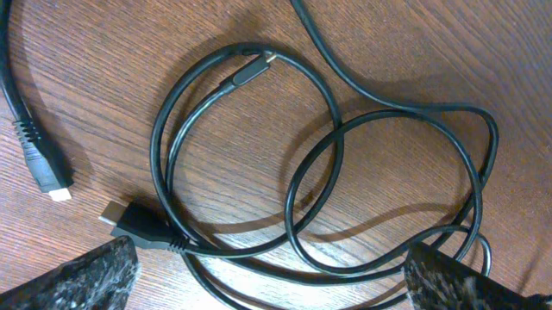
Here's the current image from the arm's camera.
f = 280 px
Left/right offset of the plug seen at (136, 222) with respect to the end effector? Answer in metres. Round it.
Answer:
Roughly 0.08 metres to the left.
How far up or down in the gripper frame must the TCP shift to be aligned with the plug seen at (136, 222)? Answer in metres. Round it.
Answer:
Go 0.03 metres down.
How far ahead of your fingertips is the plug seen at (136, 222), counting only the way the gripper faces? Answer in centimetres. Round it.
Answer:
Something like 5 centimetres.
